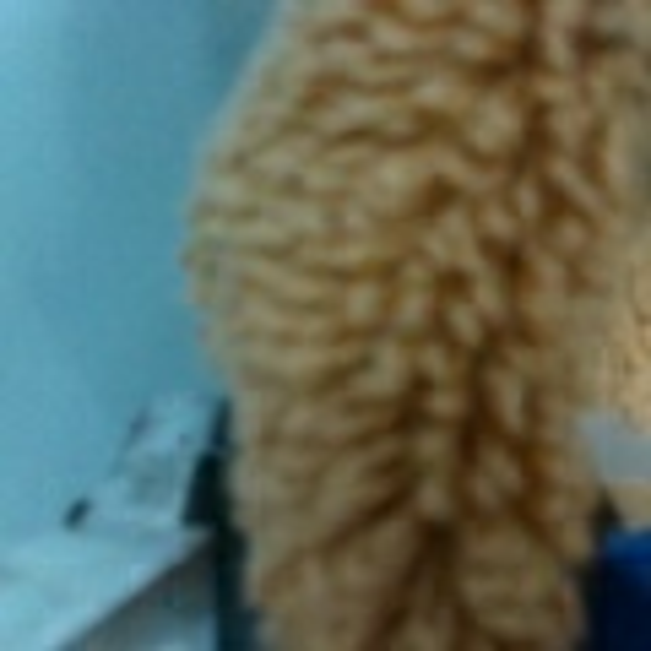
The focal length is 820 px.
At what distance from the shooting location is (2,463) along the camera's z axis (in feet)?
0.366

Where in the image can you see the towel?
(420,328)
